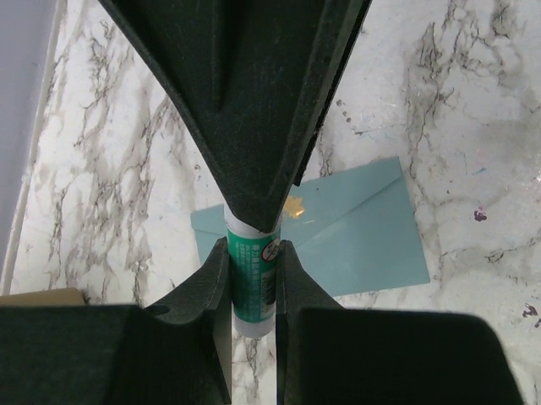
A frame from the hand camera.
> I'd like the distance from the camera to the point at column 325, row 251. Tell me briefly.
I'd estimate 308 mm.
> which is deeper the point at column 101, row 47 or the point at column 281, row 54
Tell me briefly.
That's the point at column 101, row 47.
> The point at column 245, row 143 nearer to the lens than the point at column 42, row 19?
Yes.
> For this photo, is the point at column 214, row 241 or the point at column 108, row 122 closer to the camera? Tell me briefly.
I'd say the point at column 214, row 241.
> What's the straight distance from the point at column 325, row 251 over to the point at column 281, row 54? Tell me briefly.
Around 255 mm, point to point.
> Taking depth into account, what's the distance between the point at column 214, row 241 and the point at column 108, row 122? Tell me briefly.
It's about 224 mm.
